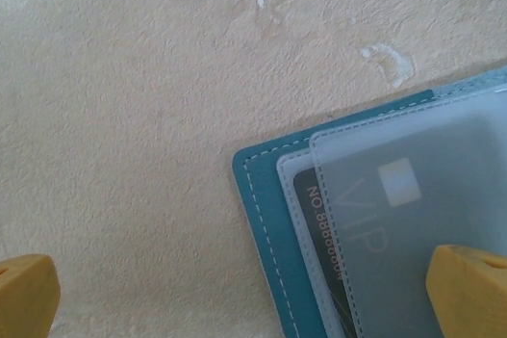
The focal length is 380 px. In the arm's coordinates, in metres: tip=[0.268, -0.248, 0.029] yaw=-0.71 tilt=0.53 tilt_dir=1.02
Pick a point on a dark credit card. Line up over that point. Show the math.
Dark credit card: pixel (315, 211)
Spot straight below the gripper: (243, 252)
Error right in the picture ≈ 0.019 m
Error up in the picture ≈ 0.013 m
Picture right, in the arm's axes = (cos(yaw), sin(yaw)) = (cos(-0.71), sin(-0.71)) = (0.758, -0.652)
Picture up, in the arm's axes = (-sin(yaw), cos(yaw)) = (0.652, 0.758)
Move = error right · picture right + error up · picture up = 0.019 · (0.758, -0.652) + 0.013 · (0.652, 0.758) = (0.023, -0.003) m
Target = tip + move = (0.268, -0.248) + (0.023, -0.003) = (0.291, -0.251) m
Distance to move = √(0.023² + (-0.003)²) = 0.023 m
Lined up to begin with (within 0.02 m)? 0.023 ≥ 0.02, so no
